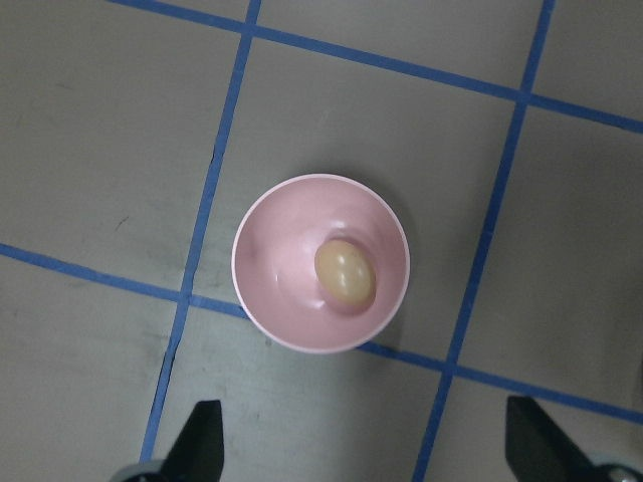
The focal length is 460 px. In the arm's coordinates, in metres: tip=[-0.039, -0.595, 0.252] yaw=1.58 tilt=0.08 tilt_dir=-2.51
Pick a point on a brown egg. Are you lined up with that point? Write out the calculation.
Brown egg: at (345, 270)
Where the gripper would land: (351, 303)
Error right in the image ~ -0.006 m
Error up in the image ~ 0.026 m
Image right, in the arm's axes = (cos(yaw), sin(yaw)) = (cos(1.58), sin(1.58)) = (-0.009, 1.000)
Image up, in the arm's axes = (-sin(yaw), cos(yaw)) = (-1.000, -0.009)
Move = error right * image right + error up * image up = -0.006 * (-0.009, 1.000) + 0.026 * (-1.000, -0.009) = (-0.026, -0.006) m
New position = tip + move = (-0.039, -0.595) + (-0.026, -0.006) = (-0.065, -0.601) m
Distance to move = sqrt((-0.026)**2 + (-0.006)**2) = 0.027 m
Lined up (within 0.02 m)? 0.027 >= 0.02, so no
